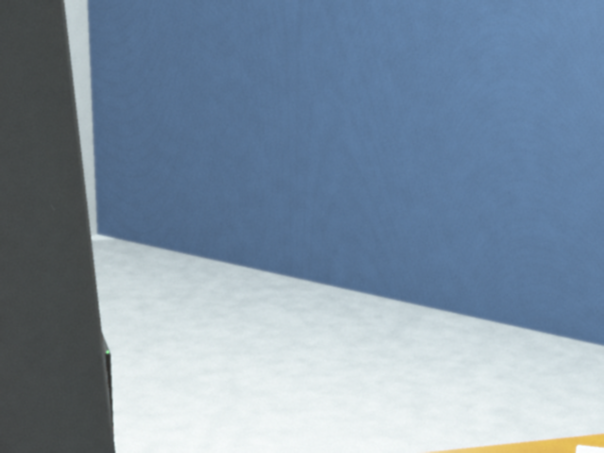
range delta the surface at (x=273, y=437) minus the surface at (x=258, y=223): -1.55m
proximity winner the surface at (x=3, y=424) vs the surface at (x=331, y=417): the surface at (x=3, y=424)
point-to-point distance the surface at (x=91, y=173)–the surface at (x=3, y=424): 4.95m
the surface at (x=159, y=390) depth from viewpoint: 3.56m
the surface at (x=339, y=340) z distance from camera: 4.00m
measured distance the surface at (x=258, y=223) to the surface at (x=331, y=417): 1.55m
